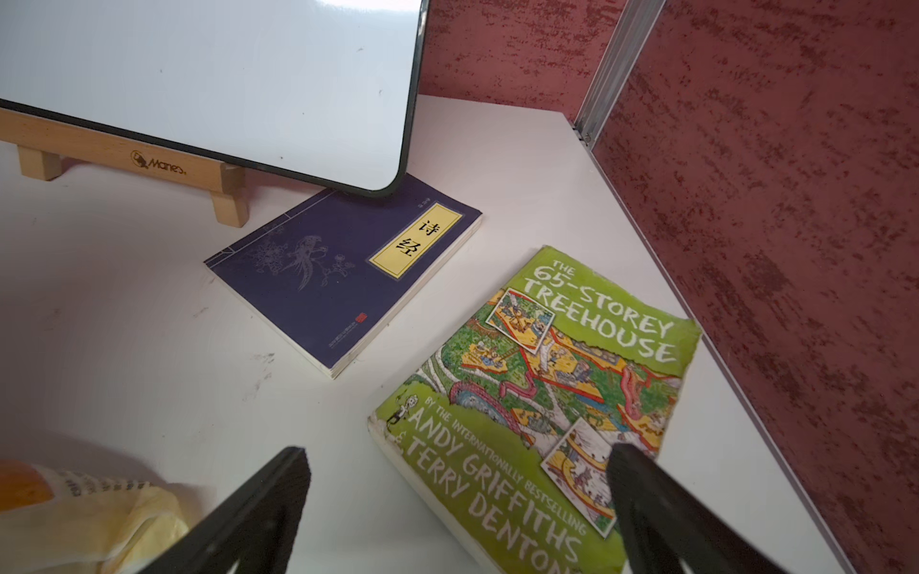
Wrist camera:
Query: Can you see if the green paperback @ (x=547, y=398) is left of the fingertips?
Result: nope
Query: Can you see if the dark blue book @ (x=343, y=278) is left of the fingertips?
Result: yep
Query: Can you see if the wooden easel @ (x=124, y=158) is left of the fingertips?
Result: yep
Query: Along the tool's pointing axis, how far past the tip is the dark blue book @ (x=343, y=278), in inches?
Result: ~6.0 inches
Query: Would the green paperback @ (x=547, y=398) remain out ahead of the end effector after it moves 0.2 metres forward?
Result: nope
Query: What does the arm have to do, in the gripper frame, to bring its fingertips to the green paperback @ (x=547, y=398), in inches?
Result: right 2.1 inches / down 2.2 inches / forward 3.1 inches
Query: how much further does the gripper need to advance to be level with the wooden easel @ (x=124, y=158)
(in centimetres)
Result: ~16.6 centimetres
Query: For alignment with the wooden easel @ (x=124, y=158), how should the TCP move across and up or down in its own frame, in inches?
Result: left 8.9 inches / up 2.3 inches
